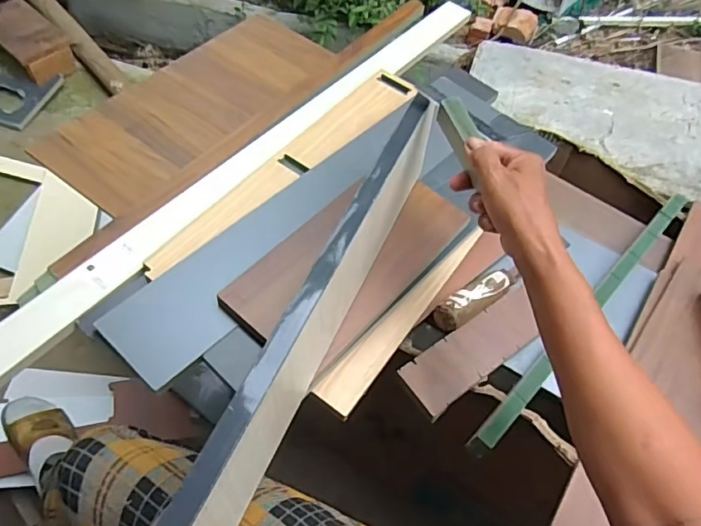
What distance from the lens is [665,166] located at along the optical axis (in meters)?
1.40

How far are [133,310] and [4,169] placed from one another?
107.0 centimetres

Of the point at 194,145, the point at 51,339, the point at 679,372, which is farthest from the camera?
the point at 194,145

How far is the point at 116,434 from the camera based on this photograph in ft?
1.50

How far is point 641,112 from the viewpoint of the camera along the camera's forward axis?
1495 millimetres

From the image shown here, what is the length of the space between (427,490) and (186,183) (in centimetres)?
72.6

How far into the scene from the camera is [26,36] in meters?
1.44

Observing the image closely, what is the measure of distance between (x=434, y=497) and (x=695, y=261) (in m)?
0.62

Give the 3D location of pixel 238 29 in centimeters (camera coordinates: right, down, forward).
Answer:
(-18.2, -37.9, 83.7)

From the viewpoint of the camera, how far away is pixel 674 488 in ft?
1.05

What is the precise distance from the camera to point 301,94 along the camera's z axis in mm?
752

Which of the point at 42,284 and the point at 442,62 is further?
the point at 442,62

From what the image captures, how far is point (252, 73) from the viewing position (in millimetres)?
783

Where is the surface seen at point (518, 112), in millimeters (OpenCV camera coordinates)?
(491, -442, 1511)

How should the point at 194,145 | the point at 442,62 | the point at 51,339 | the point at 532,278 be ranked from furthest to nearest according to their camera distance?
1. the point at 442,62
2. the point at 194,145
3. the point at 51,339
4. the point at 532,278

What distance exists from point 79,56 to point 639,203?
4.837ft

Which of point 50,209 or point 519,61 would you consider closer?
point 50,209

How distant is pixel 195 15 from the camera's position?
1707 mm

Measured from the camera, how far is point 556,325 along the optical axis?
1.251ft

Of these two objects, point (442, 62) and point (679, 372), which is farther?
point (442, 62)

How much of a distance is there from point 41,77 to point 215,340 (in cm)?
132.7

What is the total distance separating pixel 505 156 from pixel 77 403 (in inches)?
34.99

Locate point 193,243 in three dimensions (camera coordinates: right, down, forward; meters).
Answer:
(-0.174, -0.021, 0.573)
